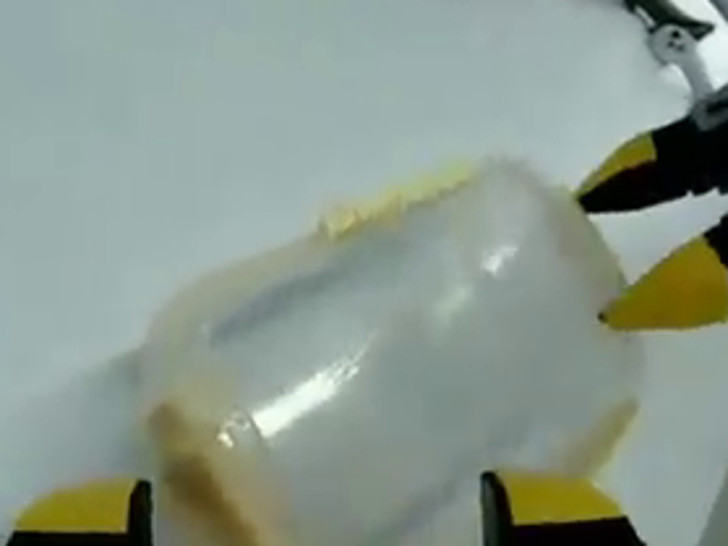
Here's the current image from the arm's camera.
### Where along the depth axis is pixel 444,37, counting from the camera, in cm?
The camera sees pixel 444,37 at a depth of 37.0 centimetres.

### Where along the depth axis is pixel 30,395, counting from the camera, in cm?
The camera sees pixel 30,395 at a depth of 15.8 centimetres.

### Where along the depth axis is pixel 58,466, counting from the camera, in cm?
The camera sees pixel 58,466 at a depth of 15.4 centimetres.

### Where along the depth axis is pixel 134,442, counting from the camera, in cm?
The camera sees pixel 134,442 at a depth of 17.1 centimetres.

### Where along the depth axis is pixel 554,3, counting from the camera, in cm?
The camera sees pixel 554,3 at a depth of 52.0 centimetres.

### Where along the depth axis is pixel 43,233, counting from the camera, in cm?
The camera sees pixel 43,233 at a depth of 18.2 centimetres.

